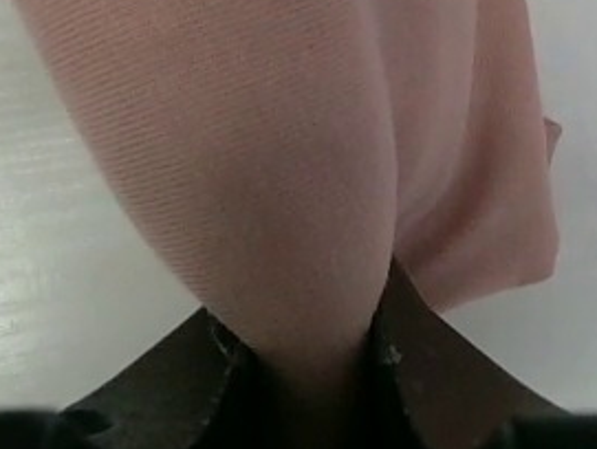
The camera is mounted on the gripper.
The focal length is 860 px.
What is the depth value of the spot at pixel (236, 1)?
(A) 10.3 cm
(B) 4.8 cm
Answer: A
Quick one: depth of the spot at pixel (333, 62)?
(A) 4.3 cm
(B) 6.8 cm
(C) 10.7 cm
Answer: C
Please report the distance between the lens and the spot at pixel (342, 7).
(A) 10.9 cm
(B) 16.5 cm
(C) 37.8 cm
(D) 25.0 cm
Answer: A
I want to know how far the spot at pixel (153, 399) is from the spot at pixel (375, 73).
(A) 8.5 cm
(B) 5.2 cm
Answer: B
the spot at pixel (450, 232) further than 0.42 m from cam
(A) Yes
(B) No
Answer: B
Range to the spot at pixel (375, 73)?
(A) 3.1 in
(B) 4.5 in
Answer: B
